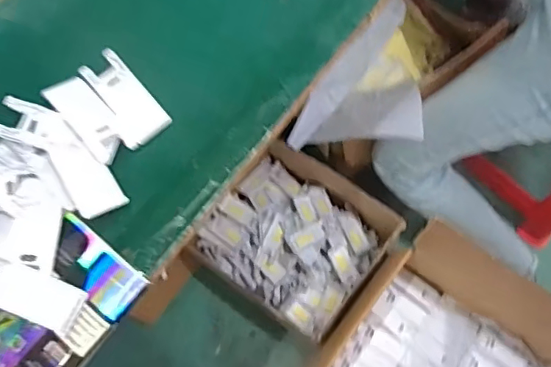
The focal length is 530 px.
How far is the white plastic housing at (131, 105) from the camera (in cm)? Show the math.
Endpoints: (102, 51), (163, 130)
Actual size: about 10.0 cm
Apparent size = sqrt((163 - 102)^2 + (130 - 51)^2) = 100 px
Depth = focal length * actual size / apparent size = 530 * 10.0 / 100 = 53.0 cm
